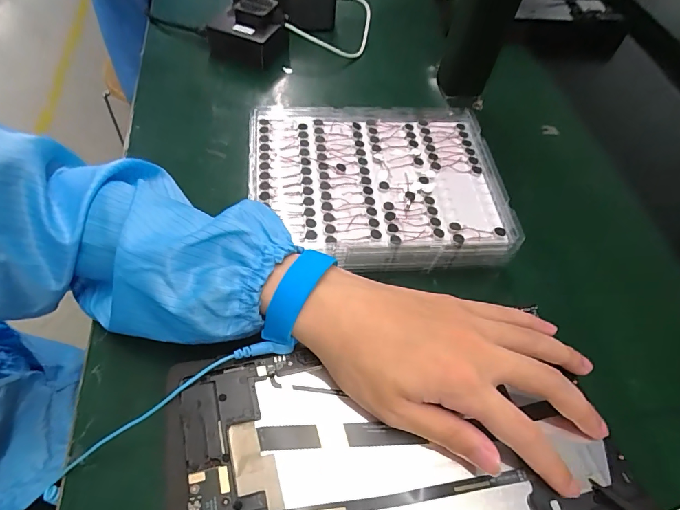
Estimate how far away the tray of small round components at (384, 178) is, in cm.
35.1
